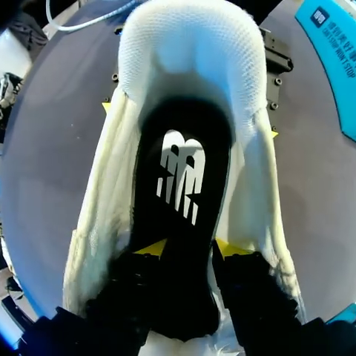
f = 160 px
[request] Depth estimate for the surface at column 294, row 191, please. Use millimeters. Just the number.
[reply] 130
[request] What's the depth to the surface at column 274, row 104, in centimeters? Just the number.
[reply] 8.2
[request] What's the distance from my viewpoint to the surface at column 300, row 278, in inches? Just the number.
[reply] 4.9
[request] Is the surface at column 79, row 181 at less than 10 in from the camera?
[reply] yes
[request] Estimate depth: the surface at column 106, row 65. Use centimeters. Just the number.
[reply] 14.9
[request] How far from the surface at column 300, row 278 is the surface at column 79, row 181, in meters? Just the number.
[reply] 0.295
